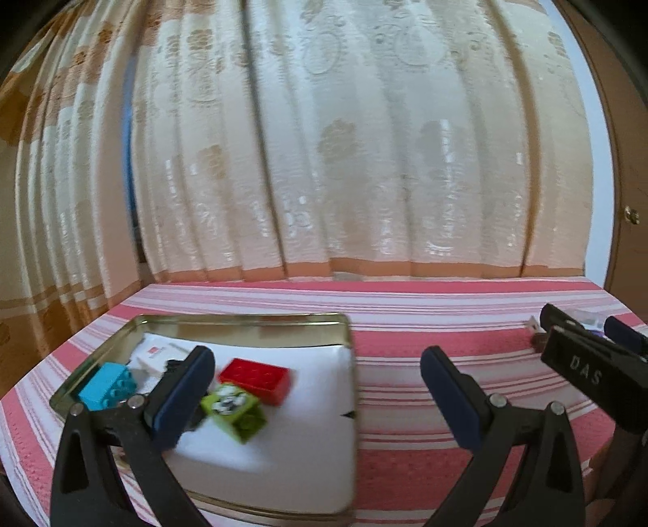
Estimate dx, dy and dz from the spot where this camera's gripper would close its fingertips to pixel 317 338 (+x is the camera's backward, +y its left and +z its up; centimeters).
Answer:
(-13.1, 0.0, -3.1)

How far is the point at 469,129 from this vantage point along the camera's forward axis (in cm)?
31.9

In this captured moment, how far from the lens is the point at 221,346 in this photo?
0.278 metres

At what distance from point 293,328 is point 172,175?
0.433 metres

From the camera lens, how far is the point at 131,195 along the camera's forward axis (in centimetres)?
47.8

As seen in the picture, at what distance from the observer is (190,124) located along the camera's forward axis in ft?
1.281

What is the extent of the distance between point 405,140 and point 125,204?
0.635m

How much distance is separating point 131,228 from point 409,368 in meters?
0.664

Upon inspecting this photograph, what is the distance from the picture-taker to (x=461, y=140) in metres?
0.332

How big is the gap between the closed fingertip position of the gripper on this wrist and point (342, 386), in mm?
104

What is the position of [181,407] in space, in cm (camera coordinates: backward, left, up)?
(-6.9, 4.8, -4.6)

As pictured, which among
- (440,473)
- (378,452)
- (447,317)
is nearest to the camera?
(440,473)

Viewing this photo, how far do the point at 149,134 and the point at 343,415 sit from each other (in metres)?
0.642

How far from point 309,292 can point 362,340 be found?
0.167 metres

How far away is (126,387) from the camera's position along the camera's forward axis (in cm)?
18.2

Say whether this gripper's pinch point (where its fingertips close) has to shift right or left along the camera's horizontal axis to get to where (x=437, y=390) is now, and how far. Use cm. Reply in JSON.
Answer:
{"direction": "right", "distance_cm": 4.9}

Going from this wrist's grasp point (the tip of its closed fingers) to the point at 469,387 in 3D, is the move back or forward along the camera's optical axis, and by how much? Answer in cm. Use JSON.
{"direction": "back", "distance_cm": 6.1}

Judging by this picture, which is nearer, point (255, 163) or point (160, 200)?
point (255, 163)

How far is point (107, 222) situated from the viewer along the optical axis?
1.317ft

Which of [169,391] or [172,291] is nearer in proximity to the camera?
[169,391]

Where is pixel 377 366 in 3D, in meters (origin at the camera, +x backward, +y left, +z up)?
(-0.246, -0.064, -0.094)

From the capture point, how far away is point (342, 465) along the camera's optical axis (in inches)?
5.33

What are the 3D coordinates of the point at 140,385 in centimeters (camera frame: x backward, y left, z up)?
(-20.4, 19.7, -12.0)

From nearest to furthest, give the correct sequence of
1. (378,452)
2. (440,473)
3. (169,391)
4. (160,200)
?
(169,391), (440,473), (378,452), (160,200)

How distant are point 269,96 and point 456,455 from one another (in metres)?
0.528

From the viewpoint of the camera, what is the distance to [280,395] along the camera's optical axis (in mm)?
192

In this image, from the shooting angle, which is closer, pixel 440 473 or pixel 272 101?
pixel 440 473
